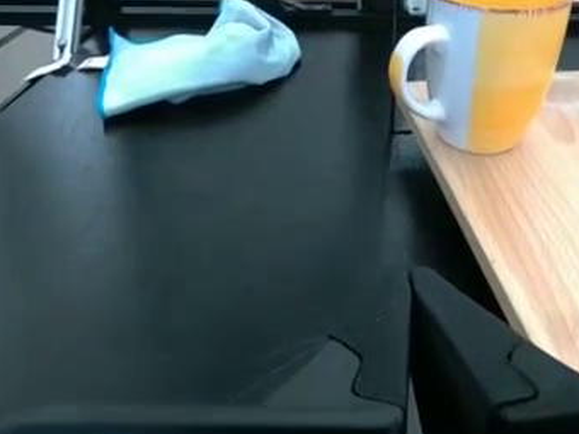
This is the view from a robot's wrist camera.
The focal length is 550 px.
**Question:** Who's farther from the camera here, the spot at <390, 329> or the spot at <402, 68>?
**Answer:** spot at <402, 68>

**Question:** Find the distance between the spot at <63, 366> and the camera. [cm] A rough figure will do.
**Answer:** 31

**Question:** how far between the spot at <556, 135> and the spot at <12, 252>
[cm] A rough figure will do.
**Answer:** 39

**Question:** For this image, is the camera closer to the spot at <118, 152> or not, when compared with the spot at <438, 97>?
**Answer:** no

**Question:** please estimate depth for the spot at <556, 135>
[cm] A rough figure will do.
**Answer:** 38

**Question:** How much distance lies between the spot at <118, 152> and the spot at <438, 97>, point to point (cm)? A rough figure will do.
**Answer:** 28

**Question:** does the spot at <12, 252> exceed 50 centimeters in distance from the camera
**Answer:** no

